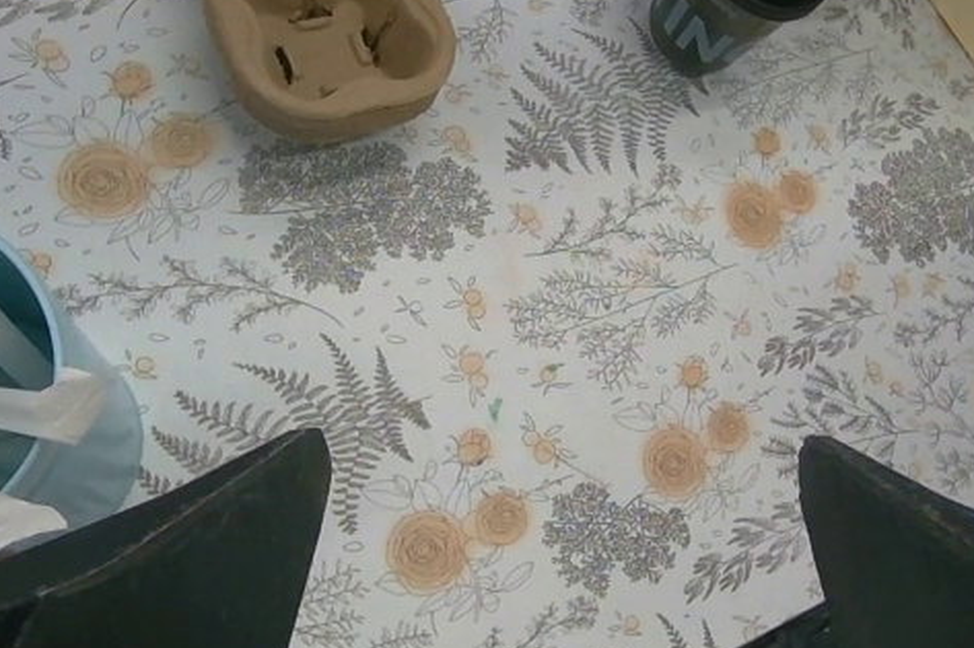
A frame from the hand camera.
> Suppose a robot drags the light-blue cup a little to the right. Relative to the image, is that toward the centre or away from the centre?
Toward the centre.
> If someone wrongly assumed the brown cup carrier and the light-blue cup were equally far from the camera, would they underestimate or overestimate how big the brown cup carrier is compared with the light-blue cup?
Underestimate.
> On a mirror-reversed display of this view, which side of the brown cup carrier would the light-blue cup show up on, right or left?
Right.
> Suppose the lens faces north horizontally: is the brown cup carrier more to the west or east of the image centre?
West.
